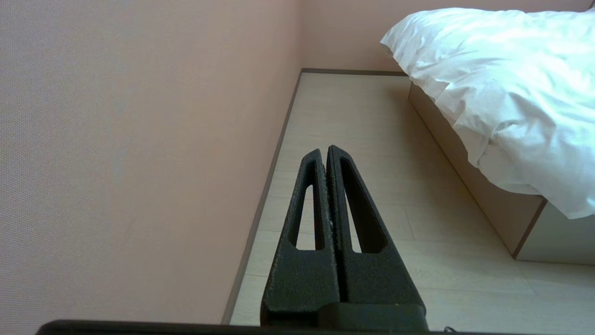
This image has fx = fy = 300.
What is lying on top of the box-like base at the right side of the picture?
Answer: A puffy white duvet is lying on top of the base.
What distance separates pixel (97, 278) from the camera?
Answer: ~30.4 cm.
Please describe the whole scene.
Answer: The view looks down into the corner of a room with pinkish-beige walls, dark skirting along their lower edge and a light-coloured floor. A bed with a crumpled white cover stands on the right. Two black gripper fingers with openings in them point into the scene from the bottom.
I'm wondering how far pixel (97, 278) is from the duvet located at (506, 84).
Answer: ~85.7 cm.
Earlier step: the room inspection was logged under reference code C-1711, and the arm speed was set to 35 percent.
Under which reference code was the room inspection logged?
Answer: The room inspection was logged under reference code C-1711.
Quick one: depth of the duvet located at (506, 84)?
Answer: ~70.6 cm.
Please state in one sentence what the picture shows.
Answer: The picture shows a black gripper in front of a narrow strip of pale floor between a plain wall and a bed with rumpled white bedding.
